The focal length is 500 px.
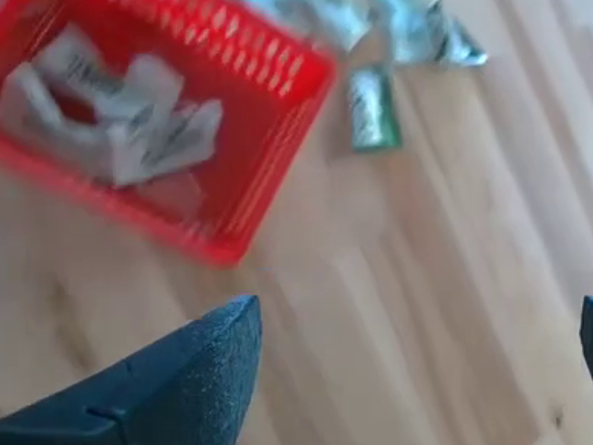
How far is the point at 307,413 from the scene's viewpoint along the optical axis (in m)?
0.281

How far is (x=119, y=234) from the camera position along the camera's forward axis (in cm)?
27.5

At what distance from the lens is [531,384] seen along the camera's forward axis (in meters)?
0.303

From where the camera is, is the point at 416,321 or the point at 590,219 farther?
the point at 590,219

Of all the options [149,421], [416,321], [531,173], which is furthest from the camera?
[531,173]

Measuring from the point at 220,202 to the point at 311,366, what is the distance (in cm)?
10.4

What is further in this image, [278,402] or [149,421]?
[278,402]

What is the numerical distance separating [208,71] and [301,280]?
127 mm

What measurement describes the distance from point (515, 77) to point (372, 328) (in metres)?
0.194

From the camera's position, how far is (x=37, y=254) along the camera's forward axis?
268 millimetres

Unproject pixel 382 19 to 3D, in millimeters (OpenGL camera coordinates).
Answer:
(54, 127, -306)

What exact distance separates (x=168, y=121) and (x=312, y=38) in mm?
97

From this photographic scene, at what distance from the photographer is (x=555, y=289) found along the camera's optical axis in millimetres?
312

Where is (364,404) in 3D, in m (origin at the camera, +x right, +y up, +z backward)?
(0.040, -0.106, -0.286)

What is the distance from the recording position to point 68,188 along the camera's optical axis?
0.219 metres

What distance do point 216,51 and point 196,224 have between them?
9.3 cm

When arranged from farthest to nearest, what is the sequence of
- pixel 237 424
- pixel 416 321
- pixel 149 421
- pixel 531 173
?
1. pixel 531 173
2. pixel 416 321
3. pixel 237 424
4. pixel 149 421

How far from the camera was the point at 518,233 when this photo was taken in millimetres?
311

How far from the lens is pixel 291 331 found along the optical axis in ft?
0.932

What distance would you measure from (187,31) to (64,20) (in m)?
0.061

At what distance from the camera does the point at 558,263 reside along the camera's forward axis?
31.4 centimetres

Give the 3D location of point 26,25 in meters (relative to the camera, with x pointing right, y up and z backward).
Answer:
(-0.128, 0.095, -0.264)

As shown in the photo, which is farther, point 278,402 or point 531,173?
point 531,173
